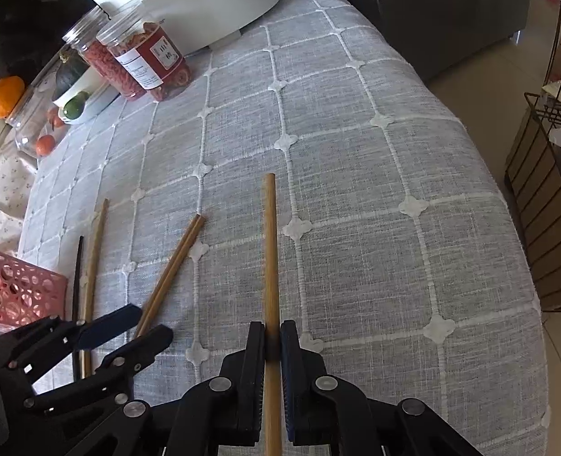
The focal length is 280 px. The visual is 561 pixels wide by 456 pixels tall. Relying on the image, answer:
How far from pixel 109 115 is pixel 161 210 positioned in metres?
0.238

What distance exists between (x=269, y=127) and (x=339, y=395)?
19.1 centimetres

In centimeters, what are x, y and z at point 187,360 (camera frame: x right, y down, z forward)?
(-6.0, 8.4, 15.8)

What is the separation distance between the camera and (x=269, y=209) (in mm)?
152

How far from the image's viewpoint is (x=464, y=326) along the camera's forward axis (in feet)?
0.373

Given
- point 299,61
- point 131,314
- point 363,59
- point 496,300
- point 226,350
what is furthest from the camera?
point 299,61

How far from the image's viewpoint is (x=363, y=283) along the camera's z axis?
0.469 feet

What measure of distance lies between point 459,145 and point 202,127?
208 mm

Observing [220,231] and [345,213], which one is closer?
[345,213]

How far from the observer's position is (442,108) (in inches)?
6.64

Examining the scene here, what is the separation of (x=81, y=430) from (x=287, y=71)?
292 millimetres

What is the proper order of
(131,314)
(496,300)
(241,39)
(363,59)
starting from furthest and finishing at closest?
(241,39)
(363,59)
(131,314)
(496,300)

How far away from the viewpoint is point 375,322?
13.3cm

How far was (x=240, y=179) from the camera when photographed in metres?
0.198

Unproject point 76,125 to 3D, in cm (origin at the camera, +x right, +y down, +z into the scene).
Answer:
(-34.9, -19.1, 36.8)

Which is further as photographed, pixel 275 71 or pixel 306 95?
pixel 275 71

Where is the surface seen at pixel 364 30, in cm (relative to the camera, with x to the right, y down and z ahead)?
(8.4, -20.1, 22.0)

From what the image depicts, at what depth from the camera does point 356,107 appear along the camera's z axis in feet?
0.619

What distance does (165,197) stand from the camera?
8.64 inches

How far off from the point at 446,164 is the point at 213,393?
173 mm

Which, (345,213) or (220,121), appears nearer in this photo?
(345,213)

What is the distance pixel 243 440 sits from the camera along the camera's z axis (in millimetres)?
57

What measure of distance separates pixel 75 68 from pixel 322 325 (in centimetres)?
46.0
